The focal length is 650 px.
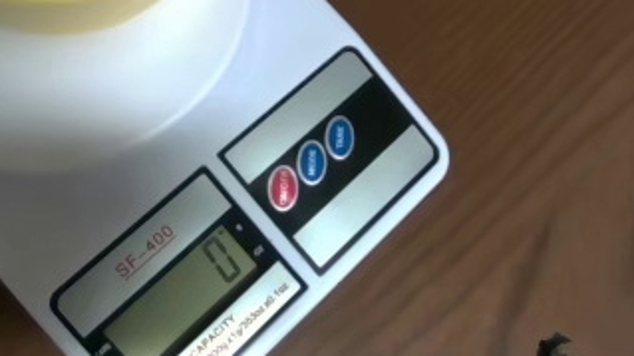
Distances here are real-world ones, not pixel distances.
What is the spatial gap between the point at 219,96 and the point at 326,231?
0.198 ft

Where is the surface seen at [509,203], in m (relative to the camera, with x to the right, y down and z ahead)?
(0.076, 0.010, 0.268)

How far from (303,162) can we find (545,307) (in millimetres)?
112

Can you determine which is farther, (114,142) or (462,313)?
(462,313)

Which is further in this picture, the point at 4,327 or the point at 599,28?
the point at 599,28

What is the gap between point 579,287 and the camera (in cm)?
26.6

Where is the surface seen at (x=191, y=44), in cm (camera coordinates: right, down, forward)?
(-4.2, -4.5, 21.2)

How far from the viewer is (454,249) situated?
10.09 inches

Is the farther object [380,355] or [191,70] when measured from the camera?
[380,355]

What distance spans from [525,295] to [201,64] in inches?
5.97

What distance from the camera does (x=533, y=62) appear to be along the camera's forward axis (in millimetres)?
288

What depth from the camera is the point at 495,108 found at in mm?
278

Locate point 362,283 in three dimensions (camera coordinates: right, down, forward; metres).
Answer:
(0.016, 0.039, 0.243)

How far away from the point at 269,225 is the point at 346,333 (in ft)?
0.166

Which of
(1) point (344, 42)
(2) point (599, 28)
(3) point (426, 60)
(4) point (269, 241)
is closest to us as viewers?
(4) point (269, 241)

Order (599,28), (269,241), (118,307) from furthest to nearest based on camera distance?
1. (599,28)
2. (269,241)
3. (118,307)

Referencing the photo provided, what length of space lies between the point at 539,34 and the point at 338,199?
12.9 centimetres

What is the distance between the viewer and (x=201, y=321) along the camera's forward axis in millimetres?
209

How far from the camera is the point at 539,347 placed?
0.255 m

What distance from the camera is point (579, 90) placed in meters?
0.291

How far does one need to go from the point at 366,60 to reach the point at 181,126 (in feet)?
0.245

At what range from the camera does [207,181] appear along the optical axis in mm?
217

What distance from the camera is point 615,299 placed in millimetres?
269
